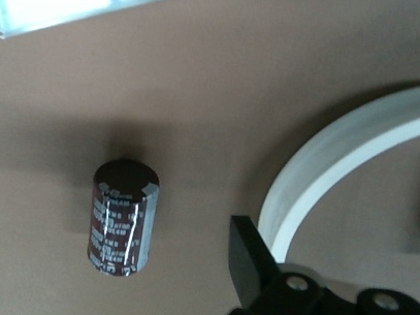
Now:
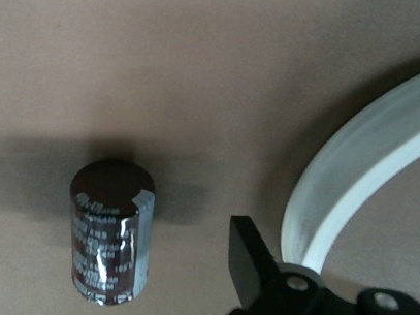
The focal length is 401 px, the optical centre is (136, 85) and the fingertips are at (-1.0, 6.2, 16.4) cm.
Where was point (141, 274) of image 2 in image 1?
[144, 252]
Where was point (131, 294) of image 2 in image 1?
[135, 267]
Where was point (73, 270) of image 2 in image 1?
[90, 245]
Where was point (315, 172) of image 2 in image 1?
[286, 176]
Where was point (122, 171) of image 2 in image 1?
[134, 169]
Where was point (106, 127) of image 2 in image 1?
[123, 126]
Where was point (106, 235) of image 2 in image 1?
[120, 216]
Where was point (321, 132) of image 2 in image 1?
[294, 142]
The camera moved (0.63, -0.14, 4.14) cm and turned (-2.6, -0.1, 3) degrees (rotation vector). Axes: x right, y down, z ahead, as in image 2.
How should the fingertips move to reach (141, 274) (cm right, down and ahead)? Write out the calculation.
Same point in image 1: (144, 252)
Lens distortion: small
Without the rotation = (144, 252) rotated by (2.6, 0.1, -3) degrees = (153, 230)
Disparity in y = 230 - 274 = -44 px
Pixels from centre = 230 - 85 = 145 px
Depth = (focal length * move down - pixels from centre * move ahead) / disparity = (401 * (-0.14) - 145 * 4.14) / (-44) = (-56.14 - 600.3) / (-44) = -656.44 / (-44) = 14.9 cm
Right of the camera = (x - centre x) * depth / focal length = (141 - 136) * 14.9 / 401 = 0.2 cm
Down from the camera = (y - centre y) * depth / focal length = (274 - 85) * 14.9 / 401 = 7.0 cm
Offset = (right, down, depth) - fingertips = (0.2, 7.0, 14.9) - (-1.0, 6.2, 16.4) = (1.2, 0.8, -1.5) cm
If I closed now, would that point be between the fingertips? yes
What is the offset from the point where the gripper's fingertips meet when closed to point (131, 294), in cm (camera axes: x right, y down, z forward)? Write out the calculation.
Same point in image 1: (135, 267)
Lens distortion: small
Without the rotation = (135, 267) rotated by (2.6, 0.1, -3) degrees = (145, 245)
Disparity in y = 245 - 294 = -49 px
Pixels from centre = 245 - 85 = 160 px
Depth = (focal length * move down - pixels from centre * move ahead) / disparity = (401 * (-0.14) - 160 * 4.14) / (-49) = (-56.14 - 662.4) / (-49) = -718.54 / (-49) = 14.7 cm
Right of the camera = (x - centre x) * depth / focal length = (131 - 136) * 14.7 / 401 = -0.2 cm
Down from the camera = (y - centre y) * depth / focal length = (294 - 85) * 14.7 / 401 = 7.7 cm
Offset = (right, down, depth) - fingertips = (-0.2, 7.7, 14.7) - (-1.0, 6.2, 16.4) = (0.8, 1.5, -1.7) cm
If I closed now, would that point be between the fingertips? maybe
